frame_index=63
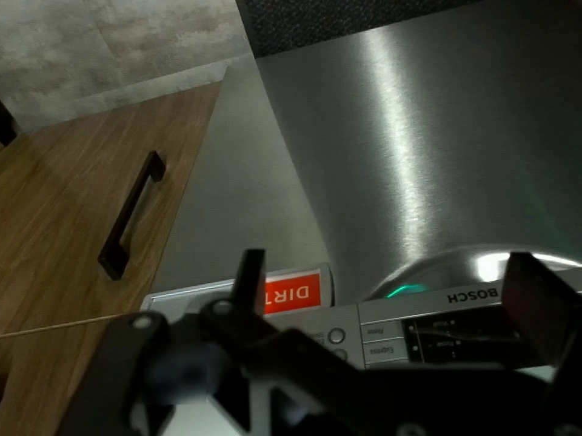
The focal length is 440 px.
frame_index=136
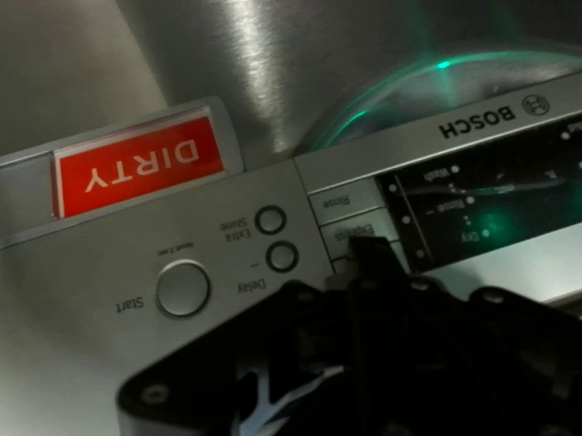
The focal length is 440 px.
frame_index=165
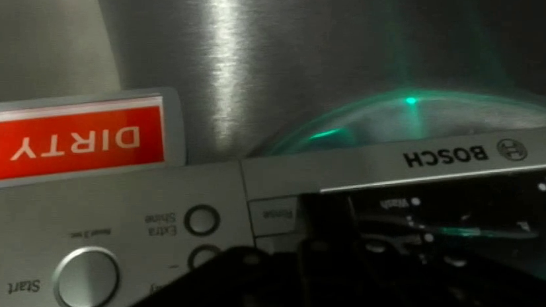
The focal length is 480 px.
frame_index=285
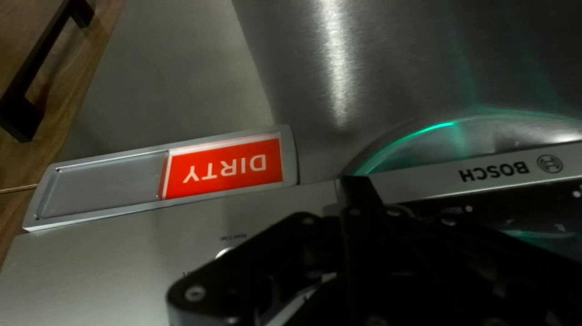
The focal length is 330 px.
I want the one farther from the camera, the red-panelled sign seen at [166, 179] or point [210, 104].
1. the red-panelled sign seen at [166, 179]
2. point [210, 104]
2. point [210, 104]
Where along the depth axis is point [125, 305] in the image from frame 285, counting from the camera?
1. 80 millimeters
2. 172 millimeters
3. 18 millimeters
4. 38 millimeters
2. 172 millimeters
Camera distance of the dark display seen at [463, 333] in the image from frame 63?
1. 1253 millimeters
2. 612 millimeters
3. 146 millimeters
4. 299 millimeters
4. 299 millimeters
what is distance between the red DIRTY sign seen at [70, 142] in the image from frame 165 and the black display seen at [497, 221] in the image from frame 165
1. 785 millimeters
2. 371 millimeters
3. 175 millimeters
3. 175 millimeters
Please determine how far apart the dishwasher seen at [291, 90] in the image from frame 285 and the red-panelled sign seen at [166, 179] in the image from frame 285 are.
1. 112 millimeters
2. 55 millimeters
1. 112 millimeters
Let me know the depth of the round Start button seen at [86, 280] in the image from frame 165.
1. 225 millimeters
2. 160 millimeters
2. 160 millimeters
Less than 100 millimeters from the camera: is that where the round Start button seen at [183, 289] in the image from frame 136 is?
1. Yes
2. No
2. No
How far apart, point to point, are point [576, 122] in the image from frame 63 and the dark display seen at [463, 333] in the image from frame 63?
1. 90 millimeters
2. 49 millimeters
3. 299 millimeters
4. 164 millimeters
3. 299 millimeters
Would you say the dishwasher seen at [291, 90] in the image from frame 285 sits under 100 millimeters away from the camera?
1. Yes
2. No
2. No
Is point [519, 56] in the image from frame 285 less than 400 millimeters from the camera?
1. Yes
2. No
1. Yes
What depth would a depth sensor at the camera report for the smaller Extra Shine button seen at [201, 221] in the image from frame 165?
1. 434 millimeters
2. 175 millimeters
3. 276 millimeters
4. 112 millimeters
2. 175 millimeters
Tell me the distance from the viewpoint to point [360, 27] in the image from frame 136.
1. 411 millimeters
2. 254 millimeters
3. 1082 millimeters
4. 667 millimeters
2. 254 millimeters
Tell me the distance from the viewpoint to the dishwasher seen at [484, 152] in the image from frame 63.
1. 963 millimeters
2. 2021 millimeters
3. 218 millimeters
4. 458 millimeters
4. 458 millimeters
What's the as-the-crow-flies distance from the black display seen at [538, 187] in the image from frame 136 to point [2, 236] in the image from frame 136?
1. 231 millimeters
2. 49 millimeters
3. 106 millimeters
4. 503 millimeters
1. 231 millimeters
